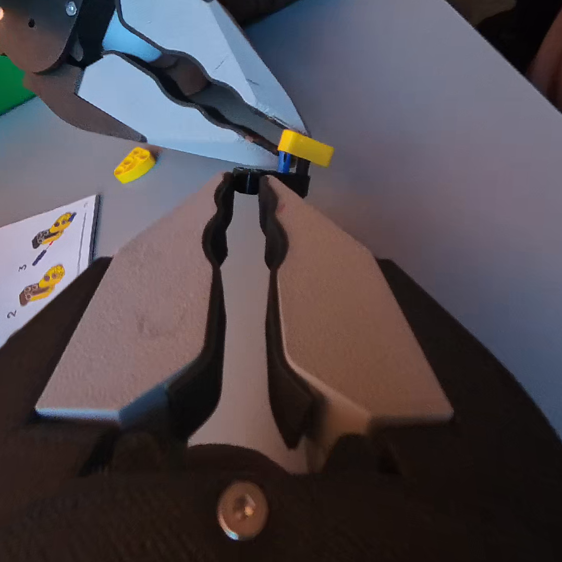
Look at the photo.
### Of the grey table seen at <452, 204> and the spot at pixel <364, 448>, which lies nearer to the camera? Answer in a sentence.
The spot at pixel <364, 448> is nearer.

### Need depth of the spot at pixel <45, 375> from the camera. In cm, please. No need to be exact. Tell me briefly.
Approximately 7 cm.

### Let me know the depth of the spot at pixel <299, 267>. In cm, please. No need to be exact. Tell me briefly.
Looks like 9 cm.

